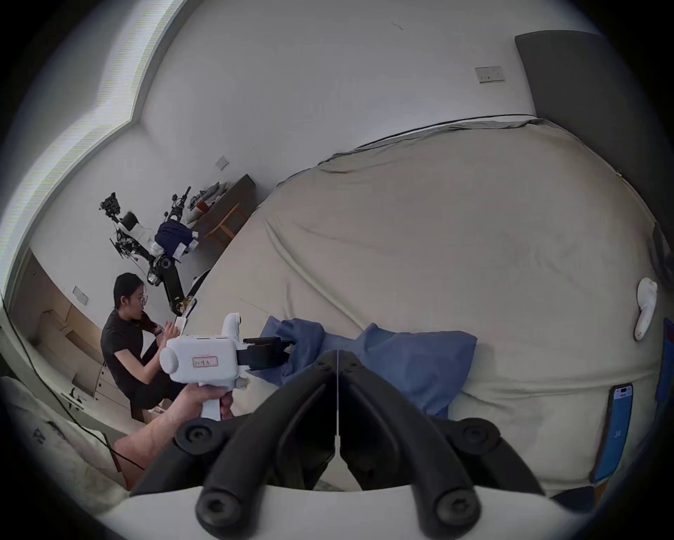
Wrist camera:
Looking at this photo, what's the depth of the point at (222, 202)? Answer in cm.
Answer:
roughly 137.7 cm
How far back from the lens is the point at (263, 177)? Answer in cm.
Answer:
roughly 156.0 cm
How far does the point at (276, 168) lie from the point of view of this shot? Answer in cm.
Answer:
roughly 146.2 cm
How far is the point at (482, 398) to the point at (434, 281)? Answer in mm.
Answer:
roughly 217 mm
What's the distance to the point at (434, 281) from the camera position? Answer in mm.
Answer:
roughly 338 mm
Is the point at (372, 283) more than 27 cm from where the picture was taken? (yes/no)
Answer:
yes
